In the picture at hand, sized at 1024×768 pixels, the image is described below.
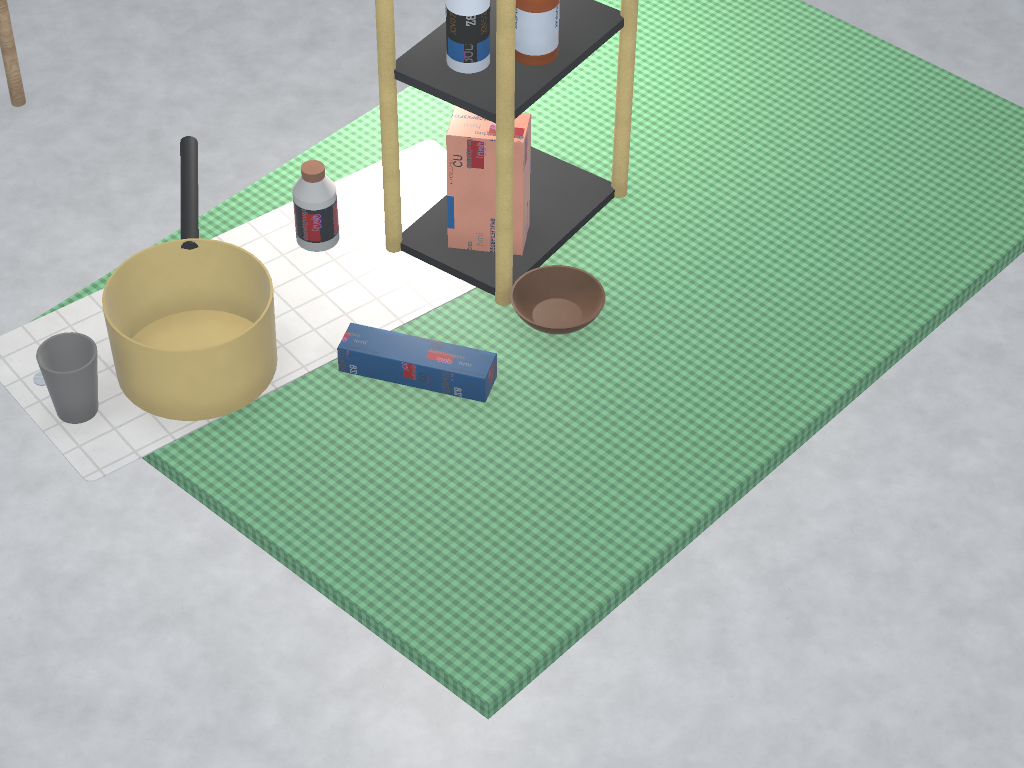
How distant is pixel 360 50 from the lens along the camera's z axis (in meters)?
4.136

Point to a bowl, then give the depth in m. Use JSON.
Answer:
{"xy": [557, 299], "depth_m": 2.641}

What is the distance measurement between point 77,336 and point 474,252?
1.727 feet

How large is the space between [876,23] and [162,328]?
2101mm

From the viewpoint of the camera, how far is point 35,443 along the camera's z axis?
336.0 centimetres

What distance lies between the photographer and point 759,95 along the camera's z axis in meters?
2.958

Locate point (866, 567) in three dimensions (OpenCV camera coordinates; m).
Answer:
(0.537, 0.278, 3.187)

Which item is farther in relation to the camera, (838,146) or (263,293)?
(838,146)

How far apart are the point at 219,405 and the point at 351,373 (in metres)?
0.169

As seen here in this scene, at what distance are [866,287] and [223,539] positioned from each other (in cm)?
110.6

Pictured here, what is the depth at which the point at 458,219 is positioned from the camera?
265.8 cm

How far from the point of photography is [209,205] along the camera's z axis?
379.0 cm

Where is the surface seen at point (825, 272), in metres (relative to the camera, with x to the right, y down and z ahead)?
(0.400, -0.142, 2.689)

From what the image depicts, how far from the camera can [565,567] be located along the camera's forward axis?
2329 millimetres

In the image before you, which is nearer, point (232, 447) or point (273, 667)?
point (232, 447)

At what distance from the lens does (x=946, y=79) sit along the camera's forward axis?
9.807 feet

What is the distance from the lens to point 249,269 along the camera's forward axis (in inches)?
100.11

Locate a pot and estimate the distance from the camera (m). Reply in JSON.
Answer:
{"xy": [191, 314], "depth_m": 2.612}
